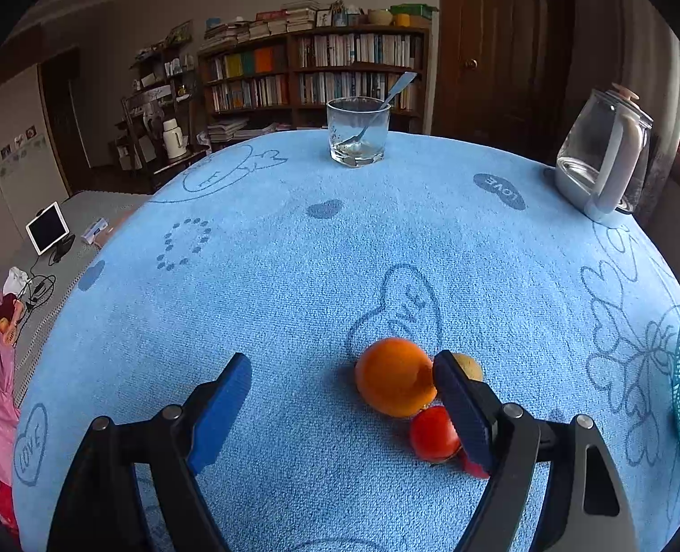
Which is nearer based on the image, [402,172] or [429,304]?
[429,304]

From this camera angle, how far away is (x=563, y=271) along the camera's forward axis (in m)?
0.187

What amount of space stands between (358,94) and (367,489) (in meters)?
1.770

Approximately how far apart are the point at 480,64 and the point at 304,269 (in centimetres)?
177.2

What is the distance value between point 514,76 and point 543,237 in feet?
5.421

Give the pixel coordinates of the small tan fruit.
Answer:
[468, 366]

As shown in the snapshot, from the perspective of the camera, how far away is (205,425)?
0.069 metres

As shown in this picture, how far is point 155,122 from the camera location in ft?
4.447

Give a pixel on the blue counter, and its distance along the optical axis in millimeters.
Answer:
(276, 276), 188 millimeters

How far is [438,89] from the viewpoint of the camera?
1335mm

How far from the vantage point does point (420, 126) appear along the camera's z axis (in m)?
1.431

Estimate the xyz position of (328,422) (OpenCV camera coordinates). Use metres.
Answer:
(-0.006, 0.073, 0.124)

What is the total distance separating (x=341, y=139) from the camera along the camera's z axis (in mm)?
303

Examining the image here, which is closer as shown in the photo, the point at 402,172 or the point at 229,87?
the point at 402,172

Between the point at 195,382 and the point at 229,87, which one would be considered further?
the point at 229,87

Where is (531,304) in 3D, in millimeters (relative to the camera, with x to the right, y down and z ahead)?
(142, 21, 169)

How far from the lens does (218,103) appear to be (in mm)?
1708

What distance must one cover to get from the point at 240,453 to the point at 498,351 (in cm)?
15.8

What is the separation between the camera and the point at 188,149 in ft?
4.945
